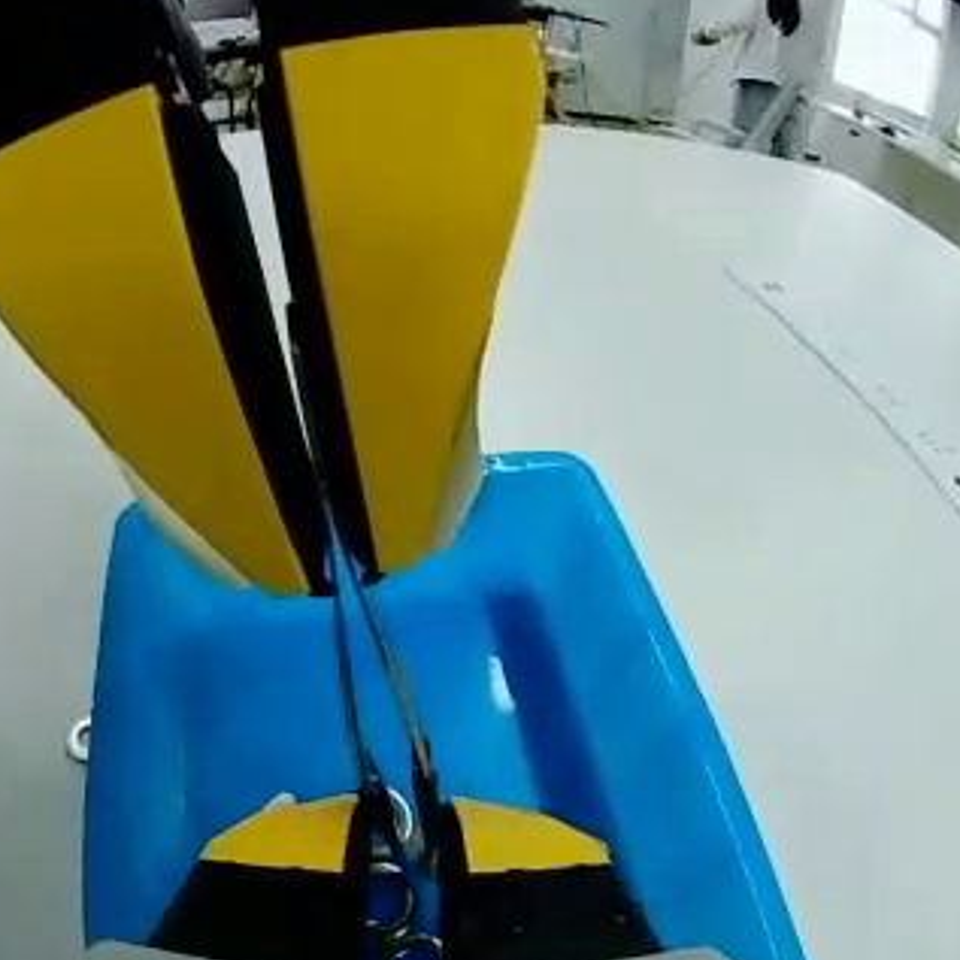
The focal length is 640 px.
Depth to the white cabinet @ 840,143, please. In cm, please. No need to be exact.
The image puts the white cabinet @ 840,143 at a depth of 221 centimeters.

